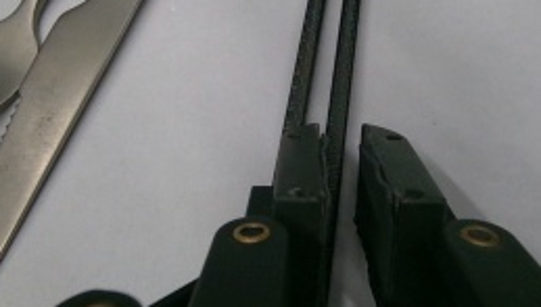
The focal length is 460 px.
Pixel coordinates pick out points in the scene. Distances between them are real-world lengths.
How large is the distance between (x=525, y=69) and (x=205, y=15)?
88 mm

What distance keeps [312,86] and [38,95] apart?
74mm

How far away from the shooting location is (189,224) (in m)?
0.114

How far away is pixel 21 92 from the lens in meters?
0.125

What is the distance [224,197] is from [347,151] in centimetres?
3.6

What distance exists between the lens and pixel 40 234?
0.117m

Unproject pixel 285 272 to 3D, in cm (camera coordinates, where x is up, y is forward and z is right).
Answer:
(-1.6, 6.2, 0.2)

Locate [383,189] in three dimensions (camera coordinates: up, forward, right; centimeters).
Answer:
(-0.6, 7.5, 1.9)

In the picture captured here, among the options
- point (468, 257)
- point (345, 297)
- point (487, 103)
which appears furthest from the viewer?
point (487, 103)

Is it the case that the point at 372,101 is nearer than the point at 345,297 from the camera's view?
No

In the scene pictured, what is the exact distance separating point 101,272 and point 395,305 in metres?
0.073

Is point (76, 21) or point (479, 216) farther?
point (76, 21)

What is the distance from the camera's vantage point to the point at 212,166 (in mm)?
117

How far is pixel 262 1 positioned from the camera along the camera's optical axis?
12.7 cm

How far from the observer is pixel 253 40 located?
0.124 metres

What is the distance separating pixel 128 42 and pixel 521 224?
0.370 ft

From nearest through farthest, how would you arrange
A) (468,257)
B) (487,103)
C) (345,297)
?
(468,257), (345,297), (487,103)

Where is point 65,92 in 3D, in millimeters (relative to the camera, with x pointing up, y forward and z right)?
(16, 124, -55)

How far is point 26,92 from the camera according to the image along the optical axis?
0.411 ft

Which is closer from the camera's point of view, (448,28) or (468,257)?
(468,257)

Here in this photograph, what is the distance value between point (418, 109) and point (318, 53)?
0.031 metres

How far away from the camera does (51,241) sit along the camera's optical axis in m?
0.117

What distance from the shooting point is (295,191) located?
0.075 meters
